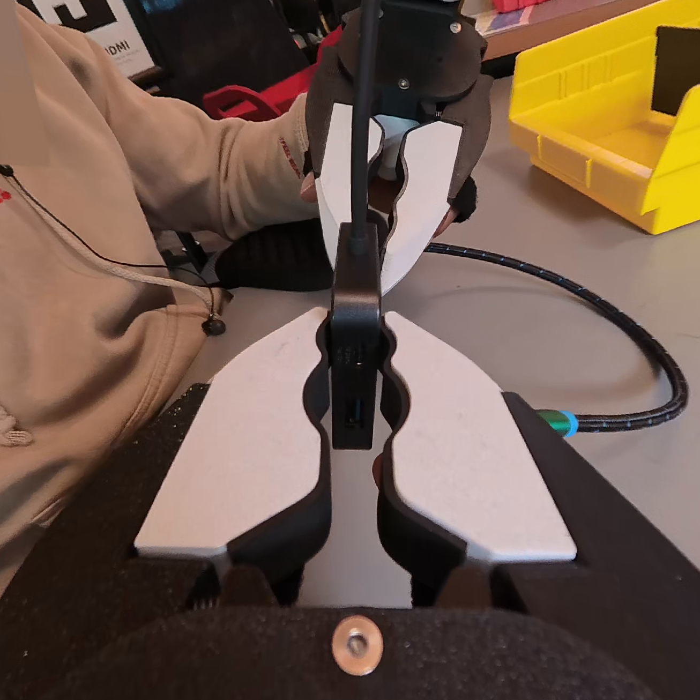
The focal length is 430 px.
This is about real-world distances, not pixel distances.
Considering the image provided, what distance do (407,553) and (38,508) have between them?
0.282m

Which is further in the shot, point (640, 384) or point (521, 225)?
point (521, 225)

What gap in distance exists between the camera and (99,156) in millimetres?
355

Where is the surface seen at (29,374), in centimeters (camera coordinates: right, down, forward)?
(-21.0, 1.6, 29.0)

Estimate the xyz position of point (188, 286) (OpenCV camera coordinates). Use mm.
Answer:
(-147, -59, 400)

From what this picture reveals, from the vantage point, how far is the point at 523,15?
71.2 centimetres

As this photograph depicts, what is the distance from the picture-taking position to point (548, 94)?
41.5 cm

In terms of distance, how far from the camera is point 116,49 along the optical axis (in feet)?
2.188

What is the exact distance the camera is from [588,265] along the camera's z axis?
311 mm

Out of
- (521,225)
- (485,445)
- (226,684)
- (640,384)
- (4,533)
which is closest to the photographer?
(226,684)

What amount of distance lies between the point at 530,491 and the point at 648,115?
1.747ft

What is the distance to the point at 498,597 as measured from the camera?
63mm

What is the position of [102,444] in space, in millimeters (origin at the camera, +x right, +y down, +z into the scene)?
(-162, 62, 289)

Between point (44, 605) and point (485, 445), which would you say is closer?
point (44, 605)

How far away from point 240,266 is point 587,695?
1.394 ft

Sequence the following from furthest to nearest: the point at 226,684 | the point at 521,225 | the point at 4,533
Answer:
the point at 521,225 > the point at 4,533 > the point at 226,684

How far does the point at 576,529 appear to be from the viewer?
0.067 m

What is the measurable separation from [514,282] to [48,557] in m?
0.317

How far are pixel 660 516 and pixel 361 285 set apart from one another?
17.2cm

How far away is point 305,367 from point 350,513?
15.0cm

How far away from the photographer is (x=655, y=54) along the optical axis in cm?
40.6

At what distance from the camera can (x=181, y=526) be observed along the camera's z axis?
6.7 centimetres

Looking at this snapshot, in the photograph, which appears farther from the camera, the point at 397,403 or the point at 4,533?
the point at 4,533
